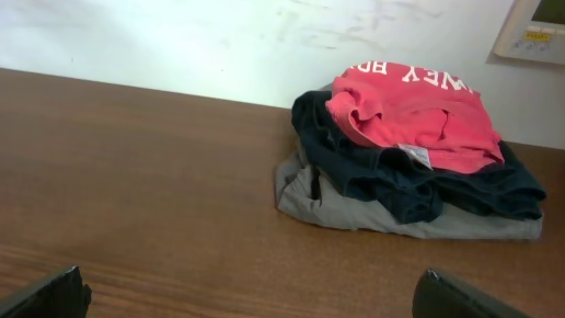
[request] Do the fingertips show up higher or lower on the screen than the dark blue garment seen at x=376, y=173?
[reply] In the 2D image, the fingertips appear lower than the dark blue garment seen at x=376, y=173.
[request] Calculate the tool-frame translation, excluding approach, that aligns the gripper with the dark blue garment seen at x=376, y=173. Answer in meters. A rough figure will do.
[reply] Shift 0.12 metres right and 0.09 metres down.
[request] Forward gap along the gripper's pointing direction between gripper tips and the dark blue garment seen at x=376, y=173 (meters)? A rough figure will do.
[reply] Approx. 0.24 metres.
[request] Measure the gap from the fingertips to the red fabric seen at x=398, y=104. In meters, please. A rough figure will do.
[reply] Around 0.37 metres to the red fabric.
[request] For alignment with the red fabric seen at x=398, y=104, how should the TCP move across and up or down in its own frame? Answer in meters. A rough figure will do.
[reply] Go 0.17 metres right and 0.05 metres down.
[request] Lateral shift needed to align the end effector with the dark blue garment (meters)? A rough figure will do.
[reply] About 0.12 metres right, I think.
